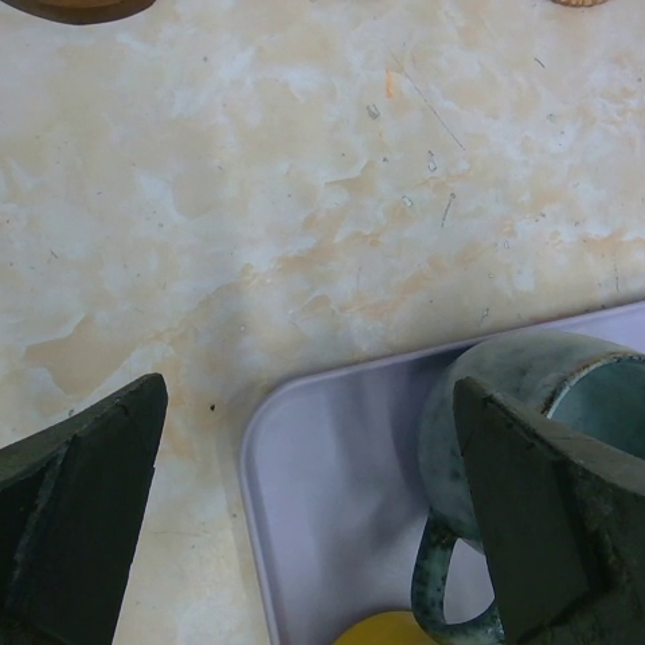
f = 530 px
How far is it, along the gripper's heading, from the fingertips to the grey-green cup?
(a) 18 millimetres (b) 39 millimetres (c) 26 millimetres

b

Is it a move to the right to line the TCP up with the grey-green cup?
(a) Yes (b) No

a

